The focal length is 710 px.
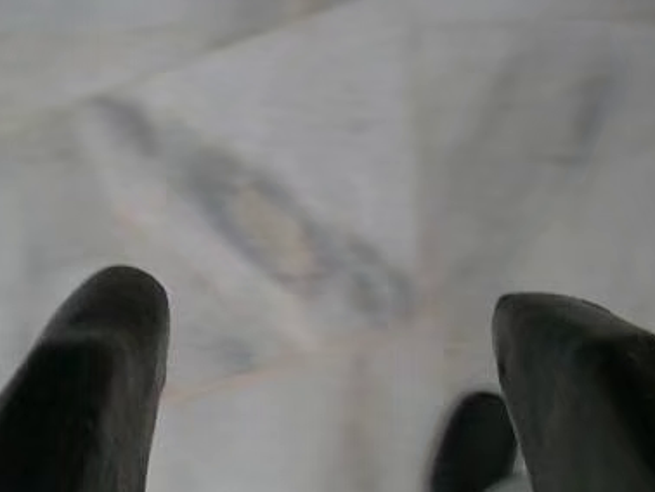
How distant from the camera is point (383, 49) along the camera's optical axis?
70.8cm

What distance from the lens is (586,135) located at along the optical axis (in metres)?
0.715

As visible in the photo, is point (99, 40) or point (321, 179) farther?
point (99, 40)

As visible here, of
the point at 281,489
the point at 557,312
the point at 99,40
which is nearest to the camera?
the point at 557,312

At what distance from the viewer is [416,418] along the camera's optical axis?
61.9 centimetres

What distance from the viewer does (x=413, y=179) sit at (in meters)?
0.667

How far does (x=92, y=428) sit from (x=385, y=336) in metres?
0.581

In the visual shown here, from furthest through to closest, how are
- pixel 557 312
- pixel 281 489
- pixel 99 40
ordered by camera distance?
1. pixel 99 40
2. pixel 281 489
3. pixel 557 312

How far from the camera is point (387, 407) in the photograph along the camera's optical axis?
0.622 m

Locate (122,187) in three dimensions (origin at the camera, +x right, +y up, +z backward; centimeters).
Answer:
(-20.1, 5.7, -68.3)

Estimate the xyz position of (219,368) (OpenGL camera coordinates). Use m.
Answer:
(-0.098, -0.110, -0.633)

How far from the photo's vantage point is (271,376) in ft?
2.069

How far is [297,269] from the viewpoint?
25.62 inches

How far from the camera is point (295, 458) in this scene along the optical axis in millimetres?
615

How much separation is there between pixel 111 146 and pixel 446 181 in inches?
13.01

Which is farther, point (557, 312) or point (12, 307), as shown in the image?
point (12, 307)

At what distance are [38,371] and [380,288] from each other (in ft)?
1.913

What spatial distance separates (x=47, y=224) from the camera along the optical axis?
0.691m

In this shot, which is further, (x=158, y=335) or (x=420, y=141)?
(x=420, y=141)

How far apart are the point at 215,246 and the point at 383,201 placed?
16.2 centimetres

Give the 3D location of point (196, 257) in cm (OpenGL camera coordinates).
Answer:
(-12.3, -1.1, -65.6)

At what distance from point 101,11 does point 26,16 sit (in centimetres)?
8.7

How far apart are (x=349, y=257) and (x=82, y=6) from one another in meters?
0.415
